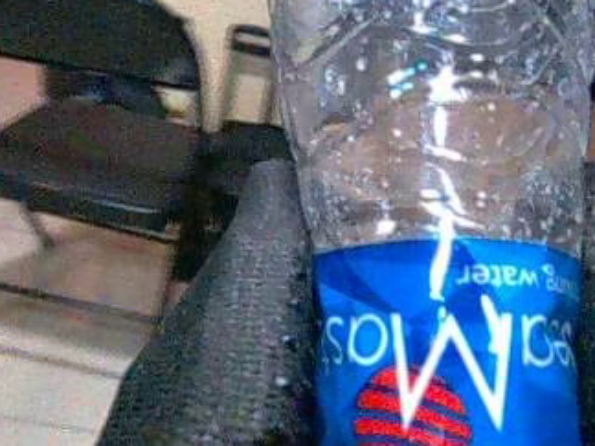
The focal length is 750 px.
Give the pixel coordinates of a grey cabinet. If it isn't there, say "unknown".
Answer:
unknown
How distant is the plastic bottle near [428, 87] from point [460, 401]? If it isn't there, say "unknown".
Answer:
0.031 m
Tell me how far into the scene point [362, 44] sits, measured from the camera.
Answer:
0.080 m
